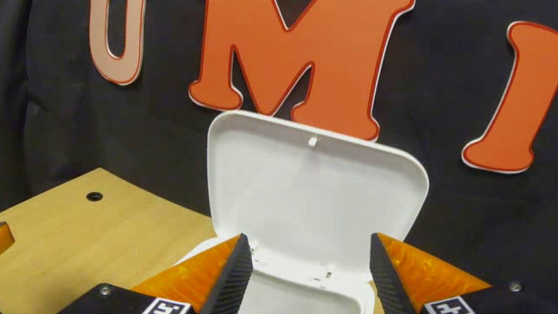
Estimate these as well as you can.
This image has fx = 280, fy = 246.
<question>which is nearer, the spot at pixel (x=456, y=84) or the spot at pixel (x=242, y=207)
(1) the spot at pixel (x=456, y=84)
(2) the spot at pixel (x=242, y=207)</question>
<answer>2</answer>
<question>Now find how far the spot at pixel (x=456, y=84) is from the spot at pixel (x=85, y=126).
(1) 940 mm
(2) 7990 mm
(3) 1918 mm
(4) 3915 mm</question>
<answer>1</answer>
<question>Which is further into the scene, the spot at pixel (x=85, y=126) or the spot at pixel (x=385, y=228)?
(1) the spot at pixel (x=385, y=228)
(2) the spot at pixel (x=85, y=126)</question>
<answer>2</answer>
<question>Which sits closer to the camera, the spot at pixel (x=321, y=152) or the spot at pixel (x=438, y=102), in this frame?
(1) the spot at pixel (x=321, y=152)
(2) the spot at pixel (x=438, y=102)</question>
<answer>1</answer>
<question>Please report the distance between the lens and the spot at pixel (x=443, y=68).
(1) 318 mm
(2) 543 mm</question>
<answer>1</answer>
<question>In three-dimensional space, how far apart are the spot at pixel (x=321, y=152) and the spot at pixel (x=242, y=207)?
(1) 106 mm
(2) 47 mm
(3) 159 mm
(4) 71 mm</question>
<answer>1</answer>
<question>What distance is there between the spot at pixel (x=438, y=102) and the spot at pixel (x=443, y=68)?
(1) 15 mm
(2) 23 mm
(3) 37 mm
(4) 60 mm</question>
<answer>4</answer>
